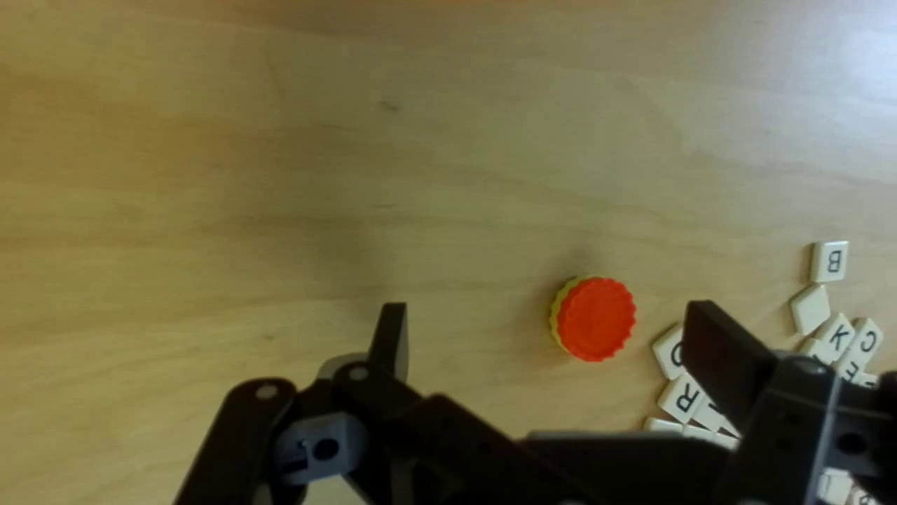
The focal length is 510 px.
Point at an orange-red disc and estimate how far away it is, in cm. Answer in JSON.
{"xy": [599, 320], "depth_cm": 19.0}
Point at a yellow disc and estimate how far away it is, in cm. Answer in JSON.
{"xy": [553, 320], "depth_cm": 19.1}
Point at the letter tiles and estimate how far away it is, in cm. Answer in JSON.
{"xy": [681, 398], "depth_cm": 22.2}
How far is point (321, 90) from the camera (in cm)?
15.5
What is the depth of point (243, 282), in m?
0.155
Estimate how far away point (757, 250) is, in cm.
23.0
